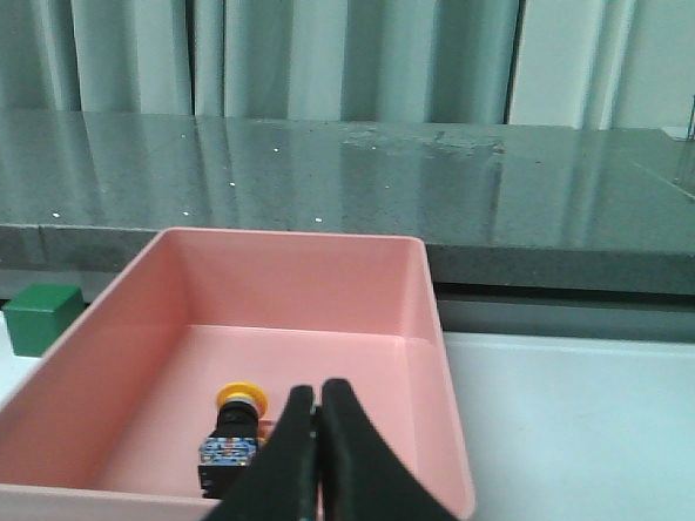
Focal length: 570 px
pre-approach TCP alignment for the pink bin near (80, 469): 153 mm to the left and 179 mm down
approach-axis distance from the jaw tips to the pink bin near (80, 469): 205 mm
